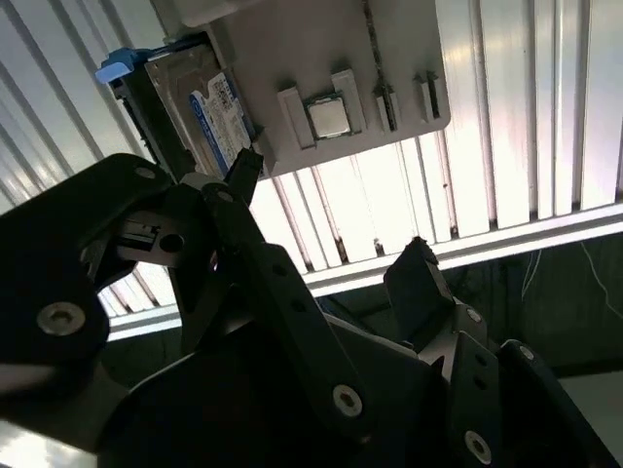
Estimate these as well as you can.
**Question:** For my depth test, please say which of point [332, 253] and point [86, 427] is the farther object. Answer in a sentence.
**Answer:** Point [332, 253] is further away.

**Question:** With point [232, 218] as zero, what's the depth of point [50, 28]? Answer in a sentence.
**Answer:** I'd say 8.5 inches.

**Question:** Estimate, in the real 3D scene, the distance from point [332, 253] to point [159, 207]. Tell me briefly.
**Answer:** 13.2 inches or so.

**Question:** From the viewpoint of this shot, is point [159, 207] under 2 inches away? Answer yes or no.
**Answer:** No.

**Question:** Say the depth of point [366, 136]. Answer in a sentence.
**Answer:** That's 13.6 inches.

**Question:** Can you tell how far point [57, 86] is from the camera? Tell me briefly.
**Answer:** About 13.5 inches.

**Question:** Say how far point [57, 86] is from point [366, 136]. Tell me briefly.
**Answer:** Around 11.1 inches.

